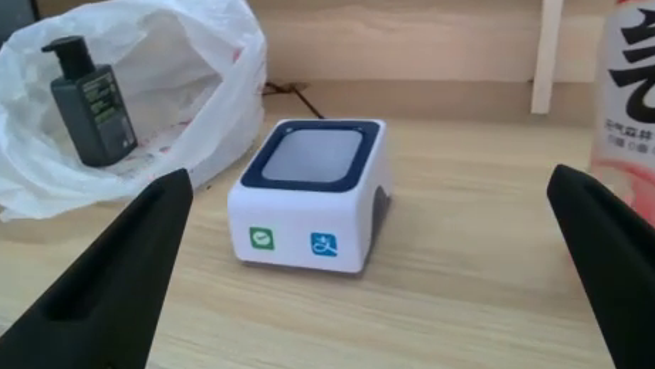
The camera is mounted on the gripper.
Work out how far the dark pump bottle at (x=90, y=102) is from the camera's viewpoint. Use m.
0.52
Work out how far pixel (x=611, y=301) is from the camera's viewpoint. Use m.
0.09
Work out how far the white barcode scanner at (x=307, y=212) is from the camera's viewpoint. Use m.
0.31
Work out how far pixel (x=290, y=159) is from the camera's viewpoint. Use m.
0.36
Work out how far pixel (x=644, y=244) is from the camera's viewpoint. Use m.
0.09
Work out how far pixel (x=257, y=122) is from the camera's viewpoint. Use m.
0.52
